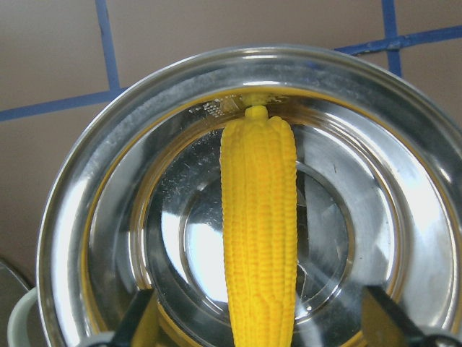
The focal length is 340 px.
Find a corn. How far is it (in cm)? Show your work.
Location: (257, 158)
Edges: (223, 226), (296, 225)
Apparent size = √((296 - 223)² + (226 - 225)²) = 73 px
Real size ≈ 4.6 cm
Depth = focal length · real size / apparent size = 340 · 4.6 / 73 = 21.4 cm
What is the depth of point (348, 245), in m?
0.248
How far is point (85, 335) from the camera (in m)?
0.185
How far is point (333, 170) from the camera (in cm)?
23.8
